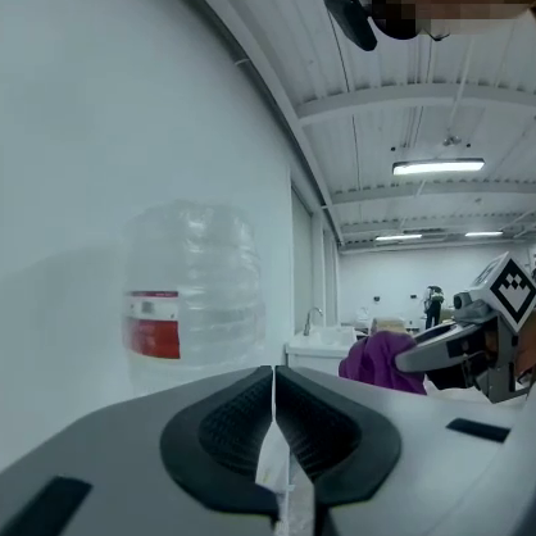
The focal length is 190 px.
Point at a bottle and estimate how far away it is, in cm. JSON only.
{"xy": [192, 300], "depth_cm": 28.8}
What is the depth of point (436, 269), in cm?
448.3
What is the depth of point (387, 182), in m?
2.81
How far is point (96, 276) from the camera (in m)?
0.37
